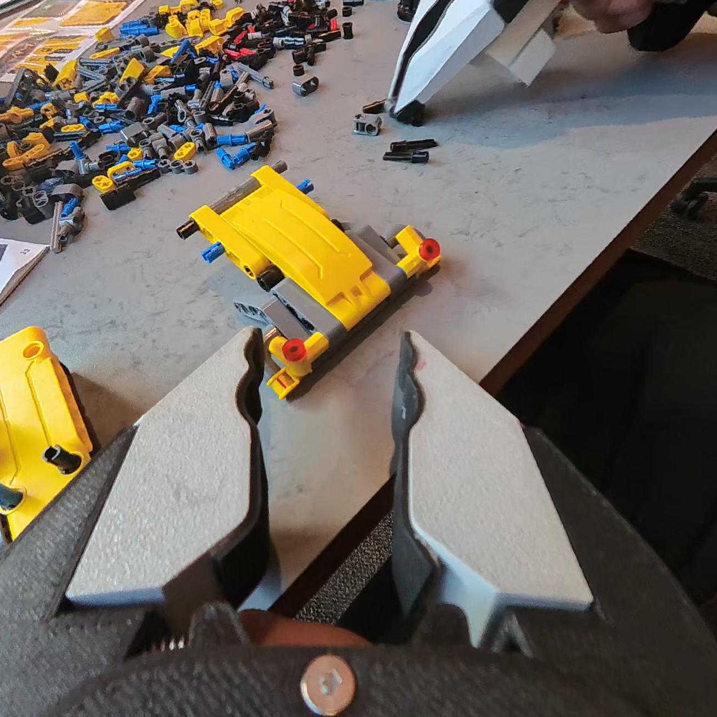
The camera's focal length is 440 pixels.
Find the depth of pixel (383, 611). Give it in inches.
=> approximately 5.4 in
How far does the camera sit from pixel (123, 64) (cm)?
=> approximately 31.1 cm
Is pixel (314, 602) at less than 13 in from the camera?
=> yes
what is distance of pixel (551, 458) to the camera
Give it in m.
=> approximately 0.087 m
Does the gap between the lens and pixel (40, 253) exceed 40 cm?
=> no
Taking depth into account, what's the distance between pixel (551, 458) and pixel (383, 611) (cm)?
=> approximately 8.5 cm
